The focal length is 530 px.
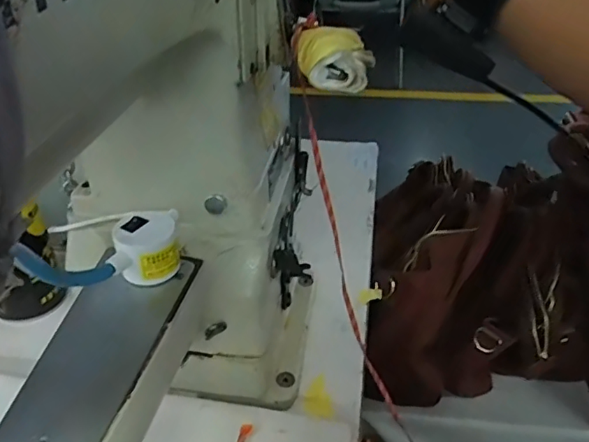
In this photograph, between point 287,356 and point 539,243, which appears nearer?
point 287,356

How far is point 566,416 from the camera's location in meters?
0.654

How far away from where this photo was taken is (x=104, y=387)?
10.25 inches

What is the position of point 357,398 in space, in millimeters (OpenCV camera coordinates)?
(52, 148, 439)

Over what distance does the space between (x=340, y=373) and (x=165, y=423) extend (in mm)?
152

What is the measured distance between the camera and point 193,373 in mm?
413

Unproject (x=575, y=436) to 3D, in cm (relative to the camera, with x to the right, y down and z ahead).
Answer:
(34.3, 26.2, 64.3)

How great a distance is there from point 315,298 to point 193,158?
0.243 m

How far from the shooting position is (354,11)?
2.517 meters

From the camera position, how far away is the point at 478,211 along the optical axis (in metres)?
0.605

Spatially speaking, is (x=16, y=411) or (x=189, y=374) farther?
(x=189, y=374)

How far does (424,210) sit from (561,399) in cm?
30.1

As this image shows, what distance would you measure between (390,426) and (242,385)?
319 millimetres

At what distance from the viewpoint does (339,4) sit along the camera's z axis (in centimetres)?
253.5

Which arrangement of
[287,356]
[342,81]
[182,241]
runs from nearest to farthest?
[342,81]
[182,241]
[287,356]

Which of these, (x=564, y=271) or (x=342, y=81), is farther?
(x=564, y=271)

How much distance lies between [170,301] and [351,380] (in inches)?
8.26

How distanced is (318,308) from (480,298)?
0.223 metres

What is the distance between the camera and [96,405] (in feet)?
0.827

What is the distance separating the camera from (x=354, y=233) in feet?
2.045

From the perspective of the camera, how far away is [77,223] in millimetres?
368

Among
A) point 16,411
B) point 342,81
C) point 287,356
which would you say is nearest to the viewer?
point 16,411

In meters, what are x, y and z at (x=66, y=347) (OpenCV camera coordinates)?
(-0.119, 0.066, 0.276)
